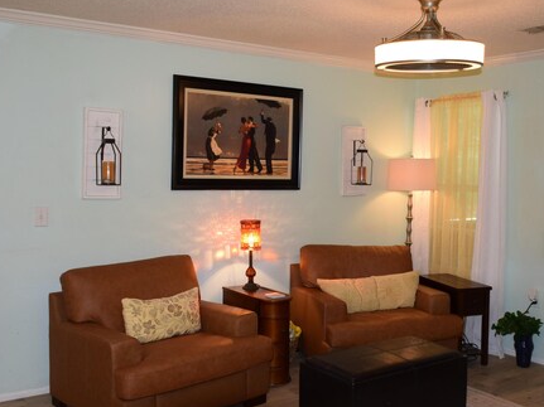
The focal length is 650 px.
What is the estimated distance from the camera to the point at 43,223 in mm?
4137

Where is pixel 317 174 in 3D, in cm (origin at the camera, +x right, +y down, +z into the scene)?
(37, -24, 532)

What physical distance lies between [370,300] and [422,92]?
206 cm

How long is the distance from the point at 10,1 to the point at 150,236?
1717 mm

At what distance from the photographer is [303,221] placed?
5.26 m

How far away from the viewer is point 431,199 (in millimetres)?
5641

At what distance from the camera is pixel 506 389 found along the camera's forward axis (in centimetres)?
441

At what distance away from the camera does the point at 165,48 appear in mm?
4507

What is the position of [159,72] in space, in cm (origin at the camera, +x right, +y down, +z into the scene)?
(-77, -90, 450)

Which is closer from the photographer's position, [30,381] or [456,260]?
[30,381]

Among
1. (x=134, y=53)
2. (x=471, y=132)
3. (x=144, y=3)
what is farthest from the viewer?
(x=471, y=132)

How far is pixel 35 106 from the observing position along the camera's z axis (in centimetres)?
407

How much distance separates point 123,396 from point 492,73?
376cm

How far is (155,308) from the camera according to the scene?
3921mm

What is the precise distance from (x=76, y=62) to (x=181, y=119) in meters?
0.79

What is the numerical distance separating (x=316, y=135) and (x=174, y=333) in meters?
2.10

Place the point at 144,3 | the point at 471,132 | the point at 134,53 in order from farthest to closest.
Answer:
the point at 471,132 > the point at 134,53 > the point at 144,3

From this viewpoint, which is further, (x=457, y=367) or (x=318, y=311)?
(x=318, y=311)

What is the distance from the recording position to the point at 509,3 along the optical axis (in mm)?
3436

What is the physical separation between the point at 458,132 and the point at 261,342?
101 inches

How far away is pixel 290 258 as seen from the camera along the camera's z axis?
5199 millimetres

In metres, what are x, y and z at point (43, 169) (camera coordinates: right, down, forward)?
(-1.43, -0.21, 4.12)
